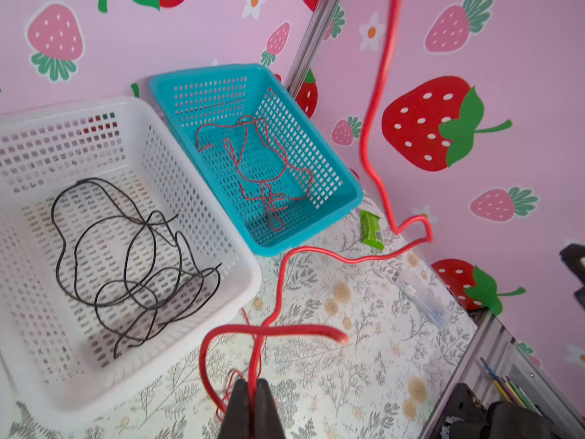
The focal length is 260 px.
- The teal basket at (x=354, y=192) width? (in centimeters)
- My estimate is 34.6 centimeters.
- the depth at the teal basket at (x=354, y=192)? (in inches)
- I'd say 18.1 inches.
